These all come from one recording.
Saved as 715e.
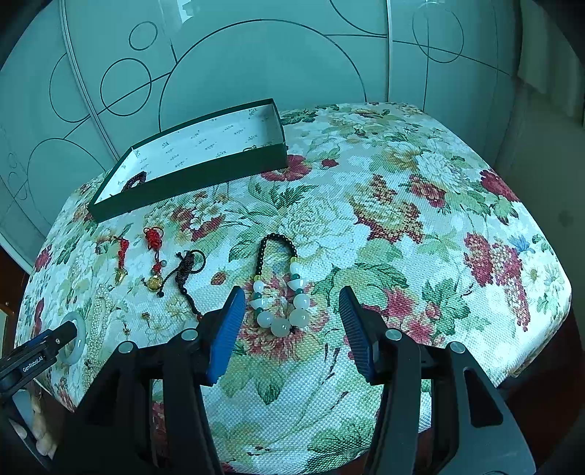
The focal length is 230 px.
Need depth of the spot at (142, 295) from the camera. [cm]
17.8 centimetres from the camera.
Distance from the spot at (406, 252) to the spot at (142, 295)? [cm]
It comes to 24.5 centimetres.
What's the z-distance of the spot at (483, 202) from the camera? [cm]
The depth is 19.8 centimetres.
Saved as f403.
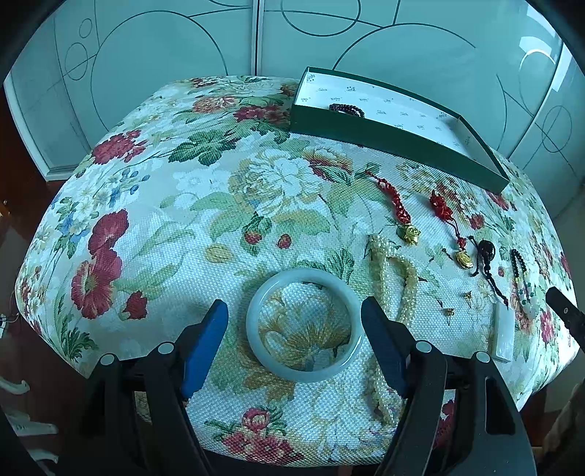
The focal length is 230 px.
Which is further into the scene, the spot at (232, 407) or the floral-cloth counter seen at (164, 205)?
Probably the floral-cloth counter seen at (164, 205).
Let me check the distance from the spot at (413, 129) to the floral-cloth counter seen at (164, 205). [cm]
Approximately 35.2 centimetres.
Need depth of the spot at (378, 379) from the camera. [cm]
I'd estimate 10.8 centimetres.
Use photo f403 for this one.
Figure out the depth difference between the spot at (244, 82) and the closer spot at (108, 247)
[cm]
The spot at (244, 82) is farther by 18.7 centimetres.
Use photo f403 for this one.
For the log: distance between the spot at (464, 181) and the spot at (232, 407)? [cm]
They're about 34.9 centimetres apart.
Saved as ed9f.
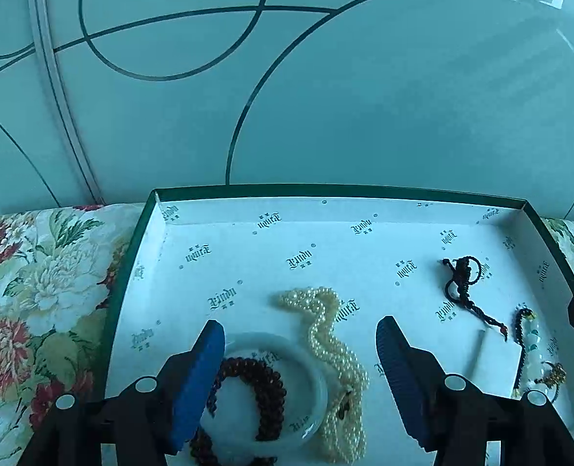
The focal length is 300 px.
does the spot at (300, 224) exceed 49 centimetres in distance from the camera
nope
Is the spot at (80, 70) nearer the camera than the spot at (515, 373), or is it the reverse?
The spot at (515, 373), by the look of it.
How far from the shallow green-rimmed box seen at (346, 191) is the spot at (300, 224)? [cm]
Looks like 4.3 centimetres.
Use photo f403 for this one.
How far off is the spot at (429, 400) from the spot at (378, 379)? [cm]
~7.2 centimetres
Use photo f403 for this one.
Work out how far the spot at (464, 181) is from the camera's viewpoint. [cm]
About 23.4 centimetres.
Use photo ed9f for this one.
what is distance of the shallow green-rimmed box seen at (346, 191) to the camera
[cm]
I'd estimate 21.3 centimetres.
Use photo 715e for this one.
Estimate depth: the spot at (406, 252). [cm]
About 17.3 centimetres.
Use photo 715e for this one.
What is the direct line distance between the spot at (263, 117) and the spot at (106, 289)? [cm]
roughly 38.6 centimetres
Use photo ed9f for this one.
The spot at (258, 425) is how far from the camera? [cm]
Roughly 12.9 centimetres from the viewpoint.
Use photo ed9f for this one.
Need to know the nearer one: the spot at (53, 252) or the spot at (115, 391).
That would be the spot at (115, 391).
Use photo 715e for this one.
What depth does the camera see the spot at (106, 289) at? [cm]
The spot at (106, 289) sits about 18.4 centimetres away.
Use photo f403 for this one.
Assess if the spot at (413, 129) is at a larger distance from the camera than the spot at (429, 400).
yep
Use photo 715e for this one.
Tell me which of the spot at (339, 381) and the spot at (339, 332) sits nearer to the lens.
The nearer one is the spot at (339, 381).
